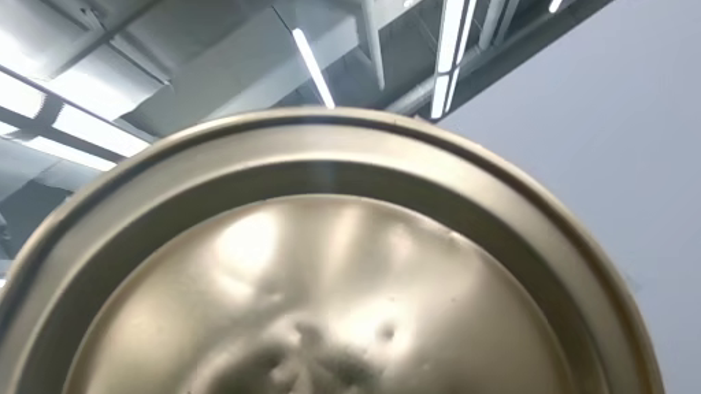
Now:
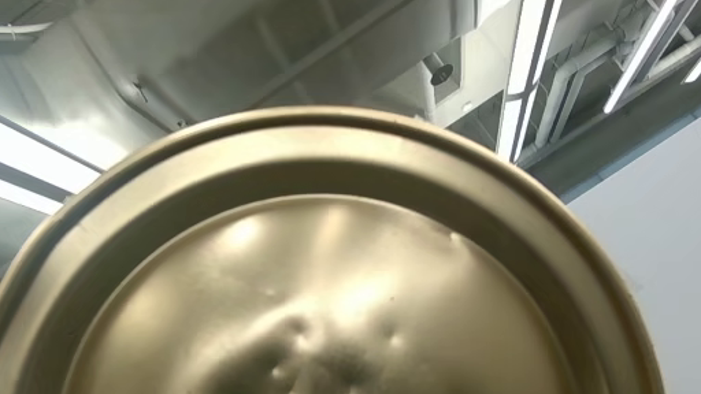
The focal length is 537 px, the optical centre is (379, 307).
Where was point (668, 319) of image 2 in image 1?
[607, 224]
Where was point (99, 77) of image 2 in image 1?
out of view
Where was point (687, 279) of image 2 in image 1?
[626, 183]
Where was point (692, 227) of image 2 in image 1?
[632, 130]
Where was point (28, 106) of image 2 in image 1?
out of view
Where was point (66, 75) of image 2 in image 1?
out of view
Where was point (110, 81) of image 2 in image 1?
out of view
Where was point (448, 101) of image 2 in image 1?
out of view
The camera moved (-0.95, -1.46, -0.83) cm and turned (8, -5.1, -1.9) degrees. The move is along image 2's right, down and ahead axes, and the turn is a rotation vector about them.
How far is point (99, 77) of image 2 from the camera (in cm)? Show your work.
Match in image 1: out of view, so can't triangulate
Estimated depth ≈ 52.1 cm
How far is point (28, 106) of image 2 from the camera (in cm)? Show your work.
Match in image 1: out of view, so can't triangulate
Estimated depth ≈ 52.8 cm
